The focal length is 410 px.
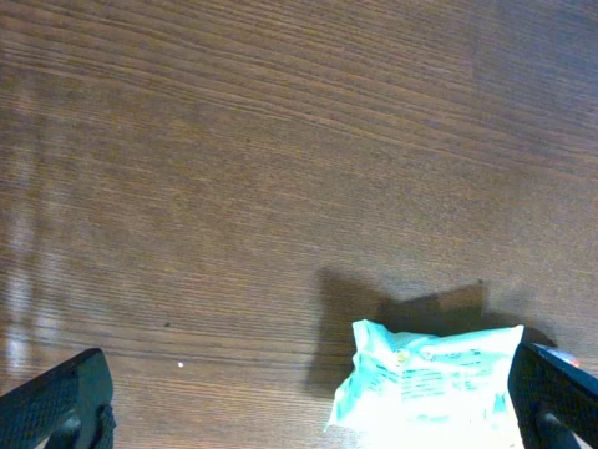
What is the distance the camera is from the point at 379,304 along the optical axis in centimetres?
27.5

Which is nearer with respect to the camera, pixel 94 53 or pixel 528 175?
pixel 94 53

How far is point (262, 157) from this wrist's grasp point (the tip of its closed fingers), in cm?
17.4

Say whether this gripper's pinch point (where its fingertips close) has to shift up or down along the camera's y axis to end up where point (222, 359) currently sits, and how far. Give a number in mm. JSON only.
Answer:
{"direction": "down", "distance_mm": 56}

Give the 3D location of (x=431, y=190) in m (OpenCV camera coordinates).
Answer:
(0.088, -0.023, 0.266)

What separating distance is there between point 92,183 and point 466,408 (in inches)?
10.75

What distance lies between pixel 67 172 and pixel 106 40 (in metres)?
0.078

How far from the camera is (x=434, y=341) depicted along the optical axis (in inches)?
10.24

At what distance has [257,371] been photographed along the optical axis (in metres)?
0.273

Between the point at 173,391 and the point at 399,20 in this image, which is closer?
the point at 399,20

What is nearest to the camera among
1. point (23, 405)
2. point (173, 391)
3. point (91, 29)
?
point (23, 405)

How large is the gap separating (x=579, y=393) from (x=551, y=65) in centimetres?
26.1

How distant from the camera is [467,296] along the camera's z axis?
283 mm

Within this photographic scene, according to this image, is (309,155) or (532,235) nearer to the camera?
(309,155)

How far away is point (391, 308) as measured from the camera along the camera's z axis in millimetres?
277

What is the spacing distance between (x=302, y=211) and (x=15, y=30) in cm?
18.7

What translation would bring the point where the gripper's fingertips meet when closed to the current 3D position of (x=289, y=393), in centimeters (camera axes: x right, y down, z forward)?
(-0.9, 8.3, 18.4)

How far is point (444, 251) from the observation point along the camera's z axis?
0.274m

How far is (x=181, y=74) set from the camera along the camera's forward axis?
9.32 inches

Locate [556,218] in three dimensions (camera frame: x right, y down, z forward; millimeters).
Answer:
(183, -4, 280)

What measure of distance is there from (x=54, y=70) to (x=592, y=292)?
38.9 centimetres

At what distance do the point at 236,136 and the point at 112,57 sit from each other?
0.264ft

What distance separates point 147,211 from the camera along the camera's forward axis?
0.247 meters

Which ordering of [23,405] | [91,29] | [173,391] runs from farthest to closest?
[173,391]
[91,29]
[23,405]

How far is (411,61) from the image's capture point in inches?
9.86

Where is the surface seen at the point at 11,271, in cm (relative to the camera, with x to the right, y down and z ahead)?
(-17.1, 2.8, 24.4)

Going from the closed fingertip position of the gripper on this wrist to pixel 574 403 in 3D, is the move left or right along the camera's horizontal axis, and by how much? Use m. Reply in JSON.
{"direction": "right", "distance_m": 0.048}
